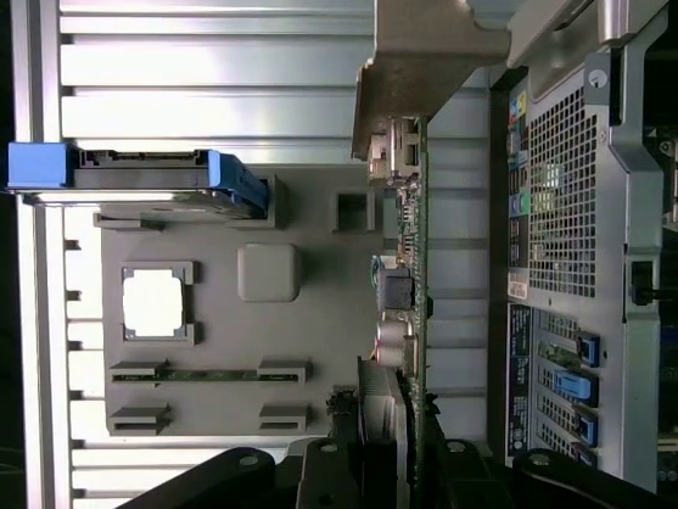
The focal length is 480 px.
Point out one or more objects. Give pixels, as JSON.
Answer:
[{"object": "pale silvery-beige metal bracket", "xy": [420, 60]}, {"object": "gpu", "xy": [408, 315]}]

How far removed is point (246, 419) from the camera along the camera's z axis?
372mm

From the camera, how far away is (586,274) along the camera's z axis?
24.3cm

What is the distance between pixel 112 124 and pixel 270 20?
0.487 feet

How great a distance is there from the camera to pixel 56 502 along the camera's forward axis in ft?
1.26

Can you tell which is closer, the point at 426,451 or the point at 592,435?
the point at 426,451

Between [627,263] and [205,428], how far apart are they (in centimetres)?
31.5

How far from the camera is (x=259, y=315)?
373 millimetres

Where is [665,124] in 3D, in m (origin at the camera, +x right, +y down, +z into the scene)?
(0.246, -0.098, 0.354)

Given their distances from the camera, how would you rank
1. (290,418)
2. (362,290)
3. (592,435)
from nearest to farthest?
(592,435) → (290,418) → (362,290)

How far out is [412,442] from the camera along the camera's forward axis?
0.12 meters

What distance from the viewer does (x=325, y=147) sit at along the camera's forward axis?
0.38 meters

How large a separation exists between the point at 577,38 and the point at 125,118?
32.6 cm

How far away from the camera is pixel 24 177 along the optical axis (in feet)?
0.72

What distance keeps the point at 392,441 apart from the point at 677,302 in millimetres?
344

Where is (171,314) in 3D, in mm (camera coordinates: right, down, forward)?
(-124, 45, 358)

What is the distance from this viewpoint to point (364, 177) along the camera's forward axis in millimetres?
374

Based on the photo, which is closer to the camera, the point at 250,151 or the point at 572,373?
the point at 572,373
